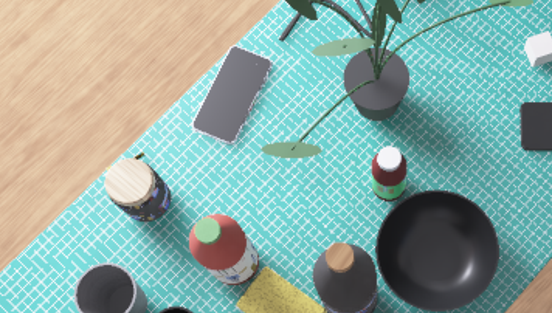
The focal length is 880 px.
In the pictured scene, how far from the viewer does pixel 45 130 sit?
218.5 centimetres

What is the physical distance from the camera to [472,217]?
1.20 meters

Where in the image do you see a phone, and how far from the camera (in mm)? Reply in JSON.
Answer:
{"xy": [231, 95], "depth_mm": 1316}

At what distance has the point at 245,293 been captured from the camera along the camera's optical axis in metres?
1.20

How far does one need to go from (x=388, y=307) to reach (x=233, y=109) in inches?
14.48

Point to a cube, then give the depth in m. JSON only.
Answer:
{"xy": [540, 48], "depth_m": 1.255}

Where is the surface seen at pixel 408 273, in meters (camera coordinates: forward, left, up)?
(1.206, -0.184, -0.163)

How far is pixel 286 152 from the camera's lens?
44.63 inches

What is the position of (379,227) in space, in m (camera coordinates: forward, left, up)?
(1.237, -0.146, -0.100)

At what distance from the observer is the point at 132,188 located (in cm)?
119.6

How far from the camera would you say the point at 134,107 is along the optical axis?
85.74 inches

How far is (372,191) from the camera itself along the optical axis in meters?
1.25

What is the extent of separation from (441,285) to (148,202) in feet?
1.36

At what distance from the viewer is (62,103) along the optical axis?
86.70 inches
